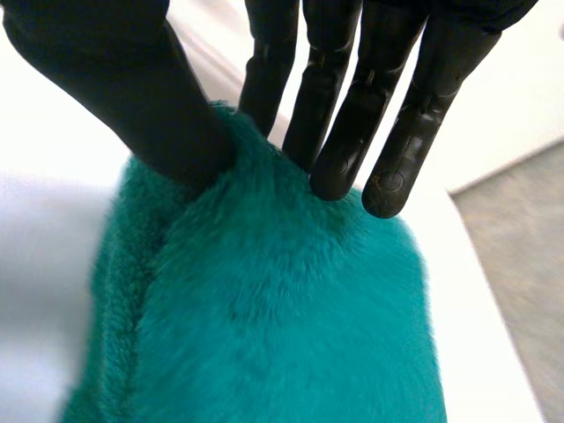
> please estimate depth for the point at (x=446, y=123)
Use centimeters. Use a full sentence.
The estimated depth of the point at (x=446, y=123) from the camera is 71.1 centimeters.
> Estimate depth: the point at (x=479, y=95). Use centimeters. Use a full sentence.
Seen from the camera, the point at (x=479, y=95) lies at a depth of 66.2 centimeters.
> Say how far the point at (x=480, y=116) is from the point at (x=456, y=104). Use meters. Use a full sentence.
A straight line from the point at (x=480, y=116) to the point at (x=456, y=104) would be 0.067 meters long.
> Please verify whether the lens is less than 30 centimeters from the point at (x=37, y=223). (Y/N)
Y.
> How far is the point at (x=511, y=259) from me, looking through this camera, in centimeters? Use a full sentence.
Relative to the camera, the point at (x=511, y=259) sits at a depth of 70.4 centimeters.
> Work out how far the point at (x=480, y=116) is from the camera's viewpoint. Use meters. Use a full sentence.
From the lens, the point at (x=480, y=116) is about 0.697 meters away.
